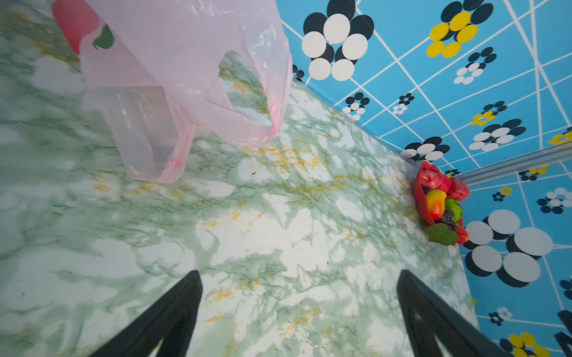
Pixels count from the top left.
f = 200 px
The distance from the camera to the pink plastic bag located at (185, 78) is 20 centimeters.
Point (419, 166) is farther from the camera than point (129, 113) by 56 centimeters.
Of point (488, 282) and point (399, 82), the one with the larger depth is point (488, 282).
The camera is separated from point (502, 341) by 59 centimeters.
The distance from the camera to point (227, 25) is 18 centimeters.
Point (431, 300) sits 7 centimeters from the camera.
A string stretched from the pink plastic bag located at (185, 78) to point (431, 300) would measure 24 centimeters.
